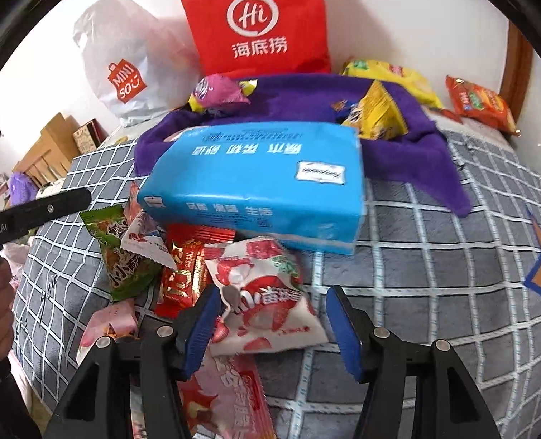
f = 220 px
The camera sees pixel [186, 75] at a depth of 34.1 centimetres.
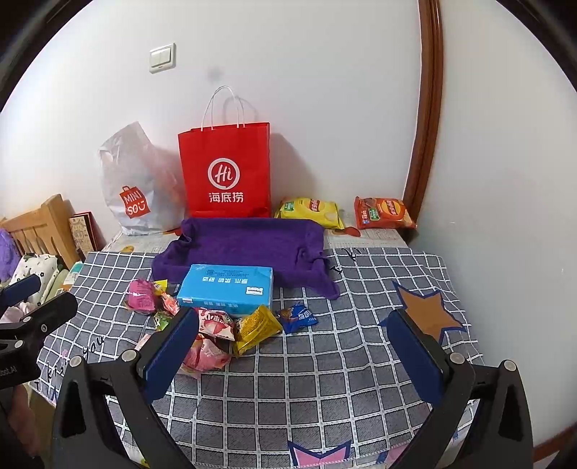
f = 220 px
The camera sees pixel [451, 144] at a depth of 45.3 centimetres.
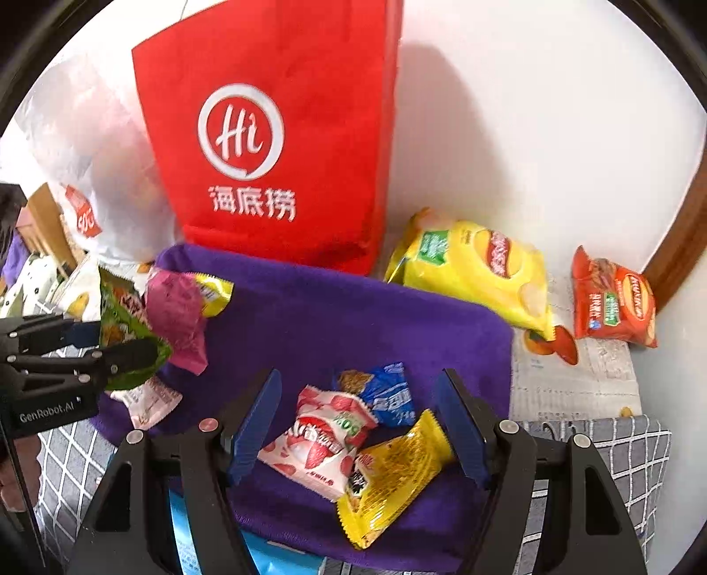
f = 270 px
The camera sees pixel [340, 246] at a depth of 22.8 centimetres.
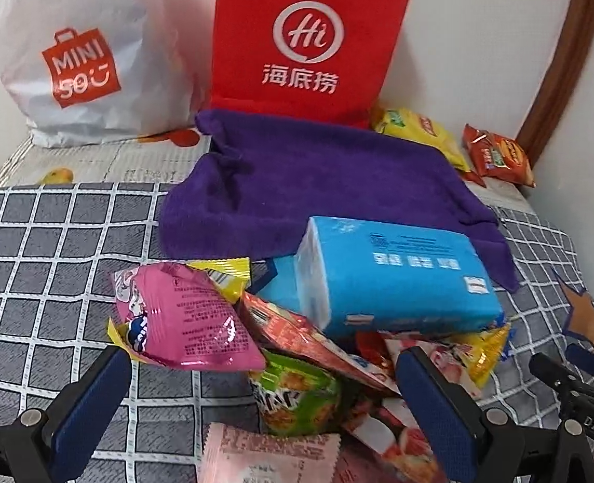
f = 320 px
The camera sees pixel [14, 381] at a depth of 13.8 centimetres.
